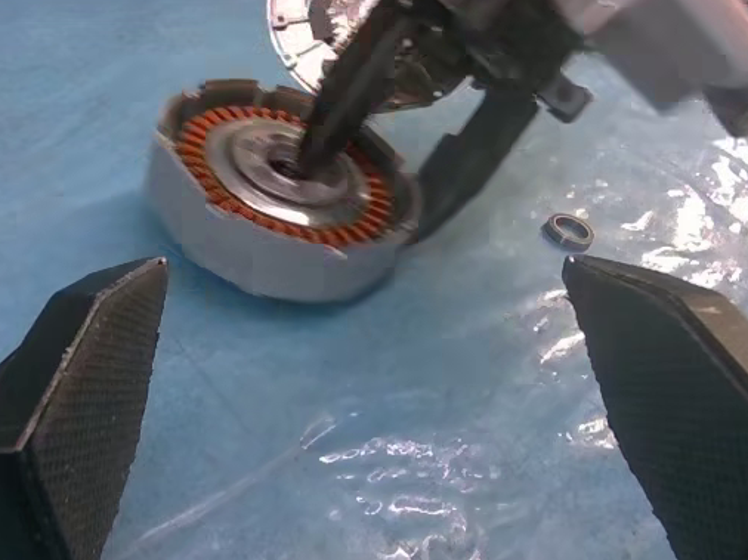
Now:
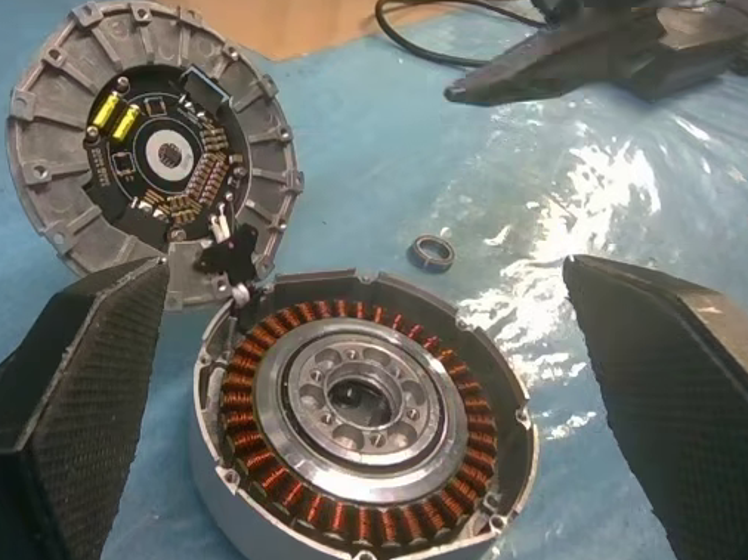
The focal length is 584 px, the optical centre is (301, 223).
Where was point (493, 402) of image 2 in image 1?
hidden
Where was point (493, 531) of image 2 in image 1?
hidden
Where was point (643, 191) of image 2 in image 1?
out of view
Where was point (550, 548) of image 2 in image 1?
hidden
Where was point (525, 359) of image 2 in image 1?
hidden
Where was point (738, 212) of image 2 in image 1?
out of view
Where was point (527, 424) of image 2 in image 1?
hidden
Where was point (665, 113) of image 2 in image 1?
out of view
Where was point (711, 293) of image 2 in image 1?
on the gripper
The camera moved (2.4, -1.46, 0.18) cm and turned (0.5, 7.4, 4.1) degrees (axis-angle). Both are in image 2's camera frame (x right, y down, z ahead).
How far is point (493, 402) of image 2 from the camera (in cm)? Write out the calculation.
Match in image 1: hidden, so can't triangulate
Depth ≈ 16.6 cm
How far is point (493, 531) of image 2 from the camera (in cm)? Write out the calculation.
Match in image 1: hidden, so can't triangulate
Depth ≈ 13.0 cm
